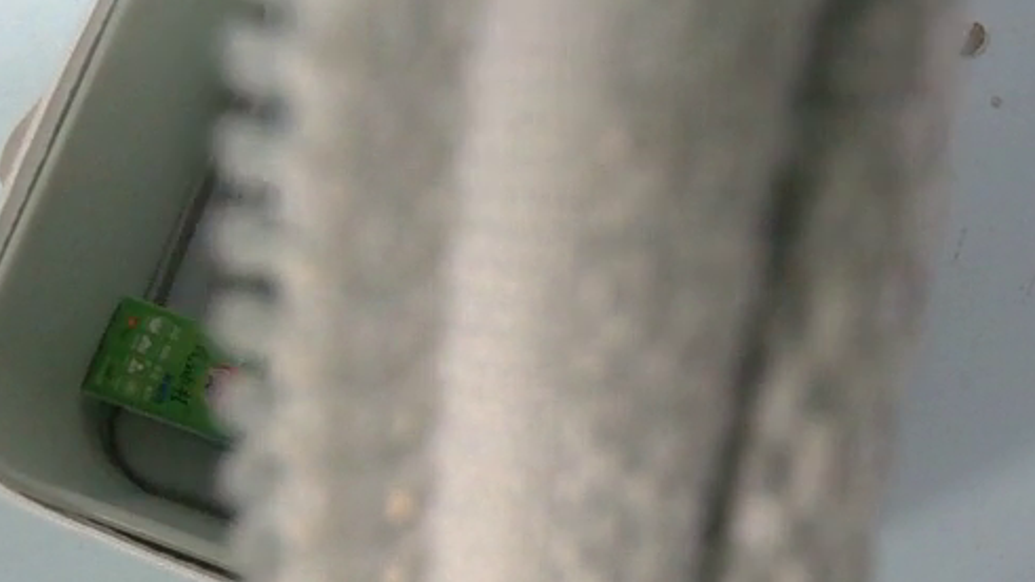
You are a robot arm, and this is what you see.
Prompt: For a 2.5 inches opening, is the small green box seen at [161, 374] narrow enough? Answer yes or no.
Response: yes

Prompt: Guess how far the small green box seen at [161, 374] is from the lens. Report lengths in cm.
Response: 30.3 centimetres, roughly.

